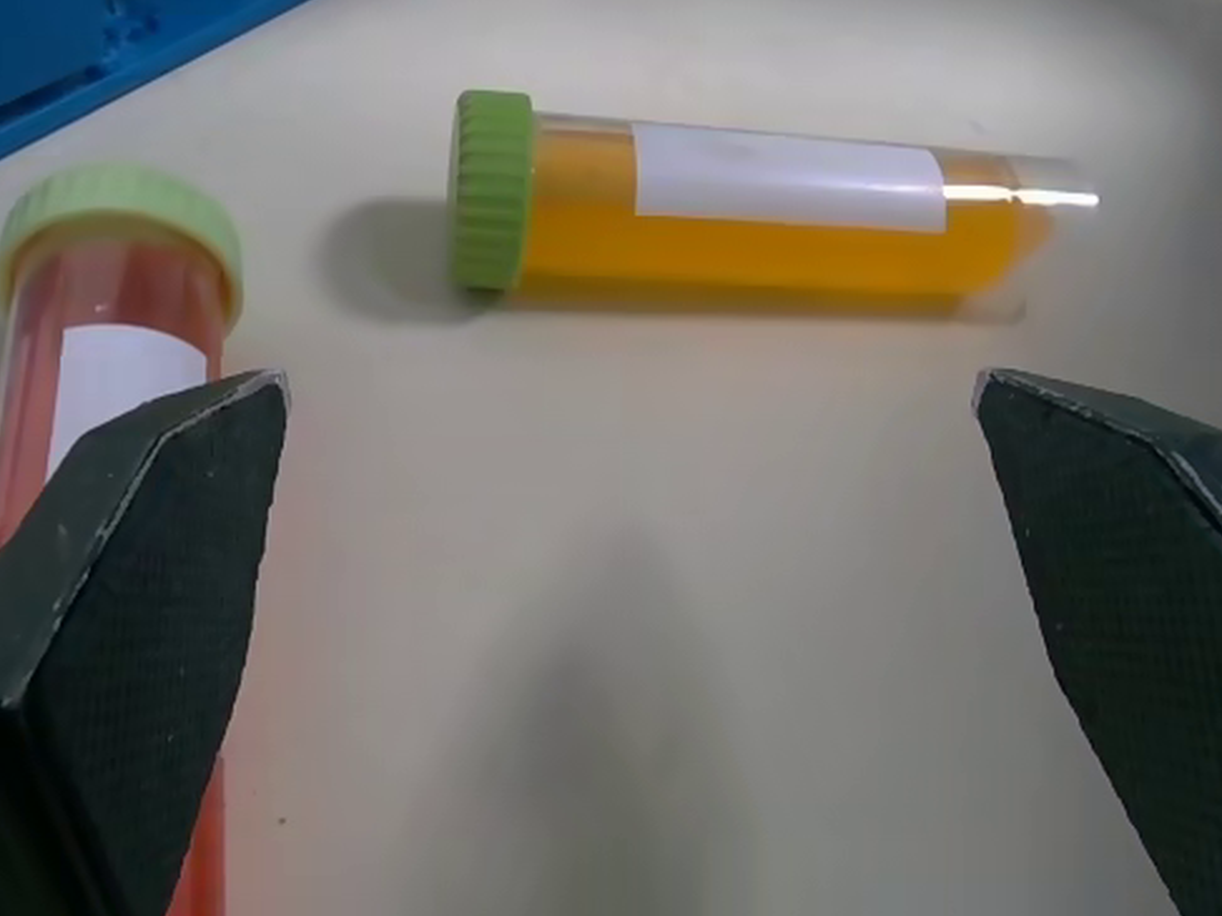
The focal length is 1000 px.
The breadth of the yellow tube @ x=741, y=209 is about 28 millimetres.
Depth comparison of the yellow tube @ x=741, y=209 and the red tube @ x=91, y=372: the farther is the yellow tube.
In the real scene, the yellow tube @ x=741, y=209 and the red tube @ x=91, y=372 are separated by 103 millimetres, point to point.
